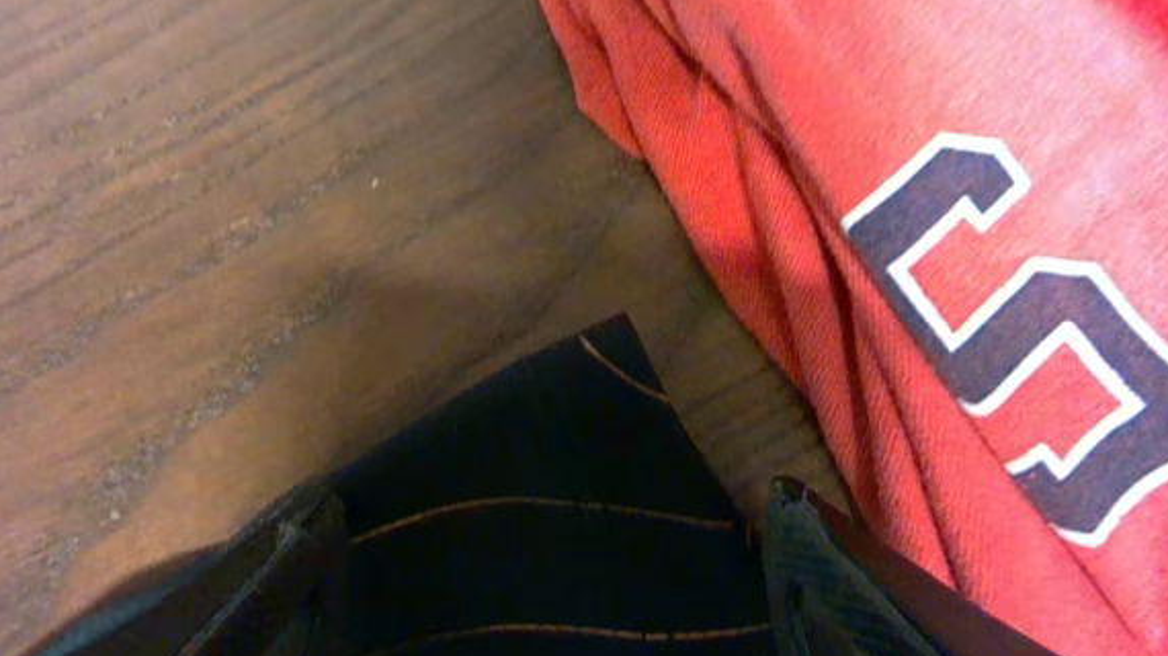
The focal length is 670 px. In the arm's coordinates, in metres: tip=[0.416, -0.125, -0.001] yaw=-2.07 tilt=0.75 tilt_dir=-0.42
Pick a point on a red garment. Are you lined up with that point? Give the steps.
Red garment: at (957, 269)
Going straight down, the gripper lands at: (552, 536)
Gap right in the picture ~ 0.054 m
Gap up in the picture ~ 0.034 m
Picture right, in the arm's axes = (cos(yaw), sin(yaw)) = (cos(-2.07), sin(-2.07)) = (-0.479, -0.878)
Picture up, in the arm's axes = (-sin(yaw), cos(yaw)) = (0.878, -0.479)
Move = gap right * picture right + gap up * picture up = 0.054 * (-0.479, -0.878) + 0.034 * (0.878, -0.479) = (0.004, -0.064) m
Target = tip + move = (0.416, -0.125) + (0.004, -0.064) = (0.420, -0.189) m
Length of the move = sqrt(0.004**2 + (-0.064)**2) = 0.064 m
Lined up (within 0.02 m)? 0.064 >= 0.02, so no
